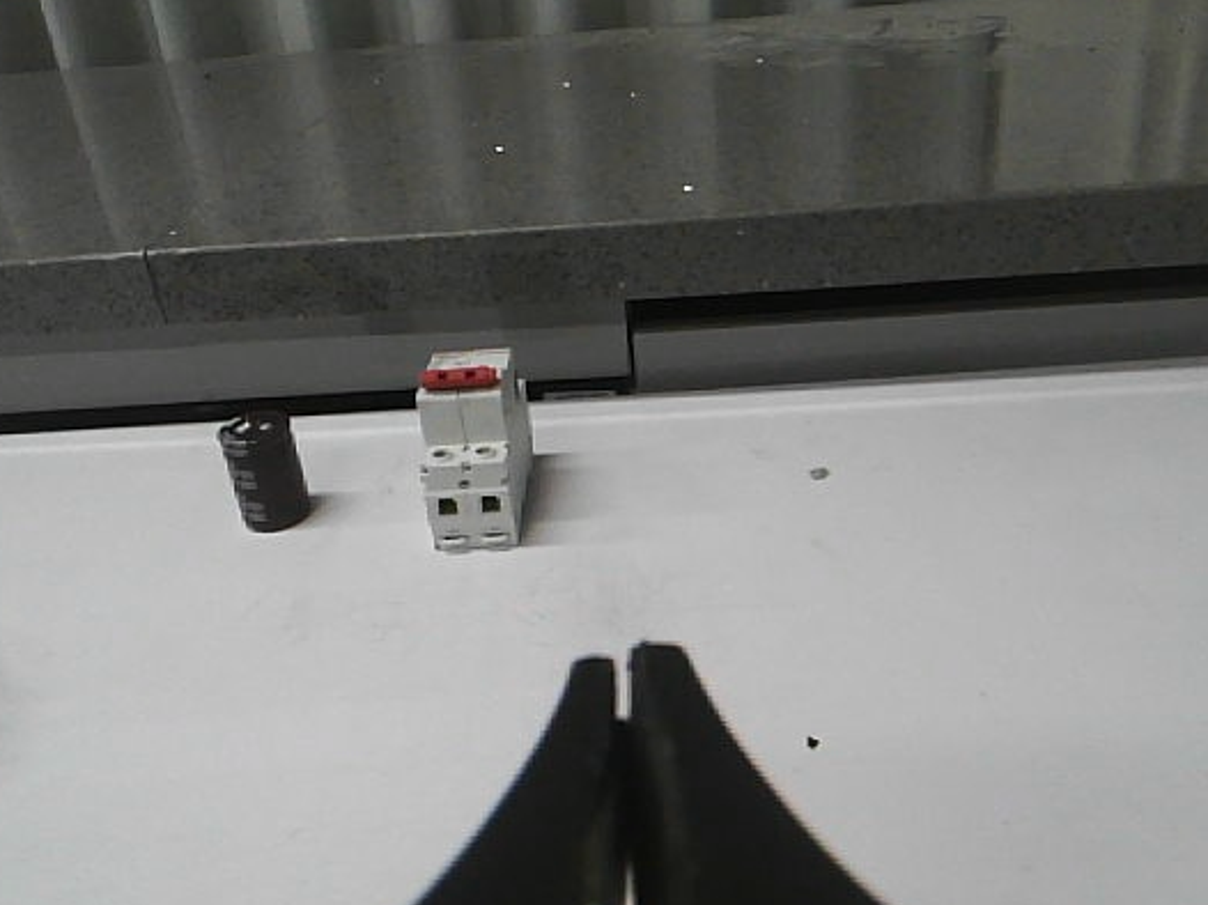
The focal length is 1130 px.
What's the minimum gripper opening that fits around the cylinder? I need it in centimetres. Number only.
2.8
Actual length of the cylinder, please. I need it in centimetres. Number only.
5.3
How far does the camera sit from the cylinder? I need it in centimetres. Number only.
48.6
